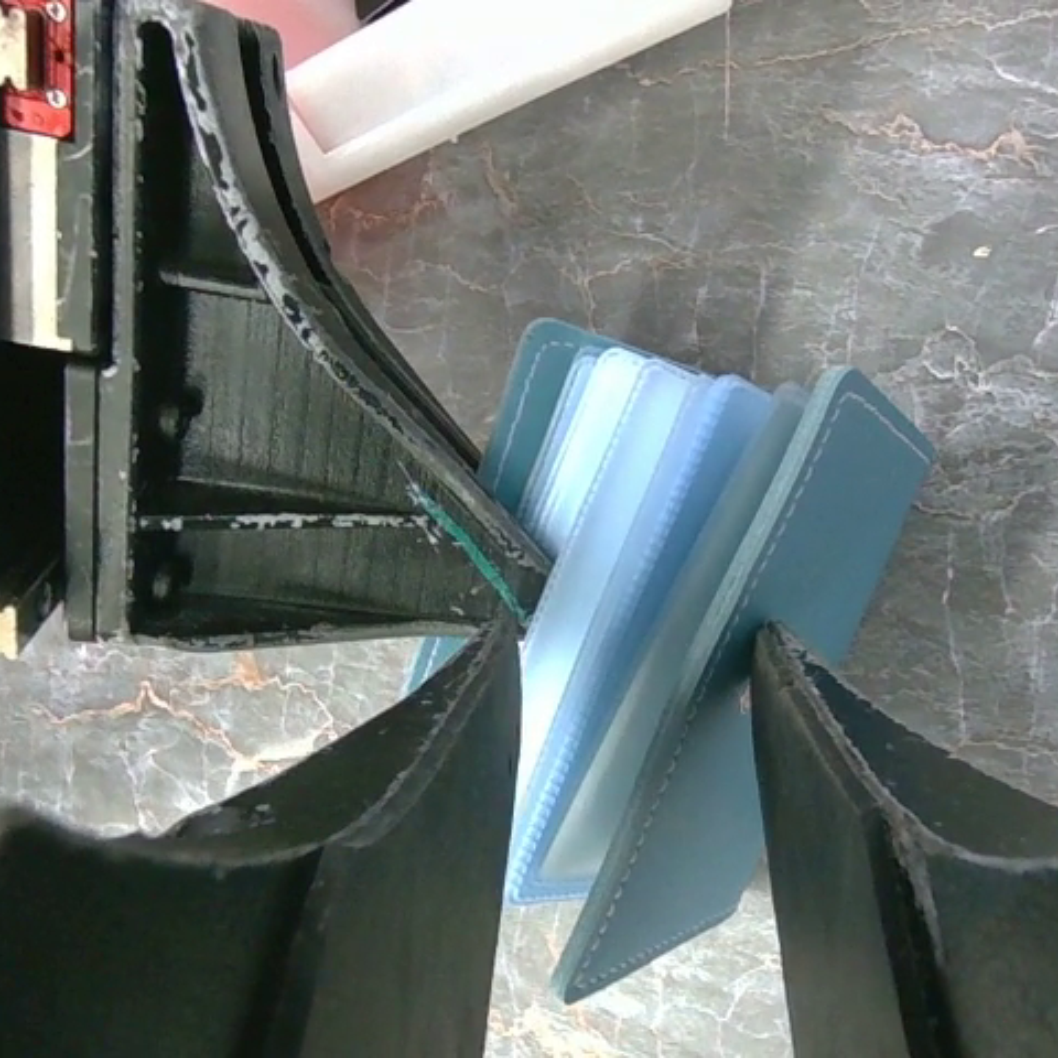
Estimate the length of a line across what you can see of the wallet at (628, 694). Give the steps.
Real size ≈ 9.1 cm
Opposite edges: (561, 898), (734, 377)
Size in the image = √((734 − 561)² + (898 − 377)²) = 549 px
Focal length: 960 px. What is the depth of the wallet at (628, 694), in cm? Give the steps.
Depth = focal length × real size / size in the image = 960 × 9.1 / 549 = 15.9 cm
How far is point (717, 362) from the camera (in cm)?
22.1
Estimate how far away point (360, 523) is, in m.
0.168
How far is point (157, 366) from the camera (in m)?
0.144
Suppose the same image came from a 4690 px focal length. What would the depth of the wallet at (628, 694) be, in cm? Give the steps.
Depth = focal length × real size / size in the image = 4690 × 9.1 / 549 = 77.7 cm
